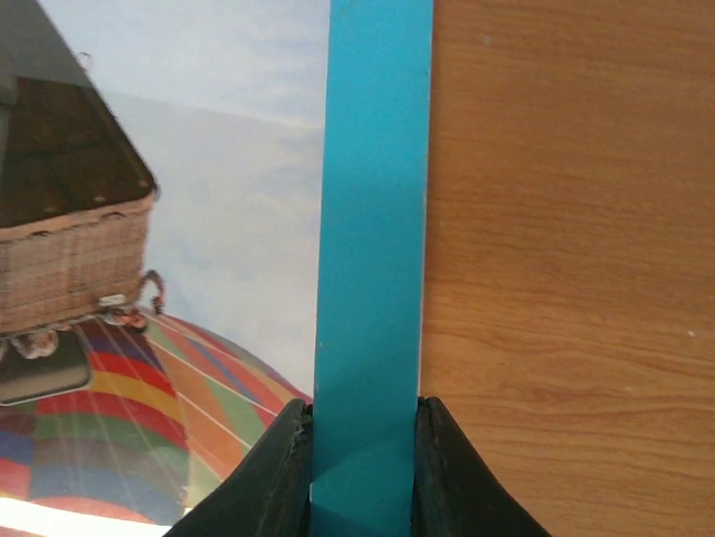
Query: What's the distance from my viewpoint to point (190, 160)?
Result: 18.4 cm.
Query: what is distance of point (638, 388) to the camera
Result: 18.1 cm.
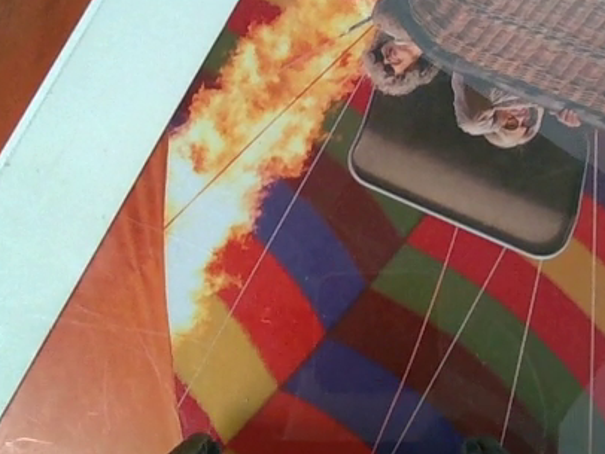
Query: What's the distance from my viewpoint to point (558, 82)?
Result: 10.6 cm.
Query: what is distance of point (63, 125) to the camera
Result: 11.3 cm.
